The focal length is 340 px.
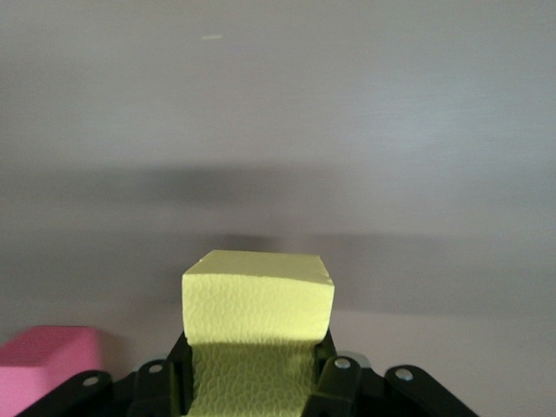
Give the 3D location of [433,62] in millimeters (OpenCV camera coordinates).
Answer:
(110, -105, 237)

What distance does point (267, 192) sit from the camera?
0.866 feet

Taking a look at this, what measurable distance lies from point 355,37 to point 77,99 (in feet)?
0.731

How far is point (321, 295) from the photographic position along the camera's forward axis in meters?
0.128

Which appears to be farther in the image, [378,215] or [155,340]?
[155,340]

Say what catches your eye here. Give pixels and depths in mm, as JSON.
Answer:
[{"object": "held yellow block", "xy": [258, 300], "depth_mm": 129}]

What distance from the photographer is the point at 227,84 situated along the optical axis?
0.255 metres

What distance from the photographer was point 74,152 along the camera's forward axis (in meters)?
0.276

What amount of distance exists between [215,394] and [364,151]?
0.189m

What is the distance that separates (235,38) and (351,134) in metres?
0.112

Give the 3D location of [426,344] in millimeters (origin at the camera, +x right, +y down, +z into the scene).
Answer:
(118, 109, 269)

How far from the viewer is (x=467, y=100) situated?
239mm

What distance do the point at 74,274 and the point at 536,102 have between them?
38.9 centimetres

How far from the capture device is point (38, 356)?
0.843 feet

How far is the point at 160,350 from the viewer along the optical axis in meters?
0.296

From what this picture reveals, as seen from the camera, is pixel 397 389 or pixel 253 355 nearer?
pixel 397 389

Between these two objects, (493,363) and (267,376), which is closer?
(267,376)

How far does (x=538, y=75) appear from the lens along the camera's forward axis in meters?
0.232
